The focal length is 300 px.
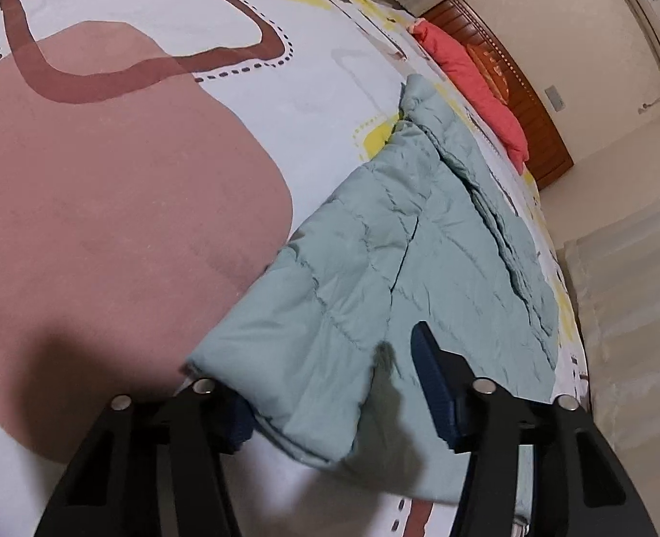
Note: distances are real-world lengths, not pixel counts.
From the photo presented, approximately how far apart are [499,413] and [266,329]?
0.256 feet

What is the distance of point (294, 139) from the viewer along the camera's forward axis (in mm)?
172

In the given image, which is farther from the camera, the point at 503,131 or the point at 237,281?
the point at 503,131

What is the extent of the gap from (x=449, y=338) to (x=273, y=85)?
0.689ft

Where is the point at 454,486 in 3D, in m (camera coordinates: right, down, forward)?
(0.069, 0.127, 0.128)

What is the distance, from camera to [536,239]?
0.774 m

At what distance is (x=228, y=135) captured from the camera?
139mm

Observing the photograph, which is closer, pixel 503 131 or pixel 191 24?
pixel 191 24

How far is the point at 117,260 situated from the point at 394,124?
0.295 m

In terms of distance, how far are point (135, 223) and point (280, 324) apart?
0.220ft

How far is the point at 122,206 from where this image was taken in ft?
0.302

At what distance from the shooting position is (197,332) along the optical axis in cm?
9.8

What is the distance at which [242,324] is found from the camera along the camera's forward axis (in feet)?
0.317

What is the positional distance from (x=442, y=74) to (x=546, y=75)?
3.374 ft

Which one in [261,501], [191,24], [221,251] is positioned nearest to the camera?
[261,501]

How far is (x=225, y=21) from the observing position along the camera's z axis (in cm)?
16.8

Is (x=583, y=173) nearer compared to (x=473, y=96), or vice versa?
(x=473, y=96)

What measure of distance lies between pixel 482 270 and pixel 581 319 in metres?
0.990

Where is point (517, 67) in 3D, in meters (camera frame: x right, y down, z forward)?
(1.132, -1.224, 1.245)

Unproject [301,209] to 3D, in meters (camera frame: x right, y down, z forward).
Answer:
(-0.015, -0.031, 0.156)

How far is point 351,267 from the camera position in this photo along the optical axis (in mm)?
144

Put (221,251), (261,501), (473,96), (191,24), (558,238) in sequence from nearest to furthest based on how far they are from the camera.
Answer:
(261,501) < (221,251) < (191,24) < (473,96) < (558,238)

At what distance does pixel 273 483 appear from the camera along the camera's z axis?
0.294 ft
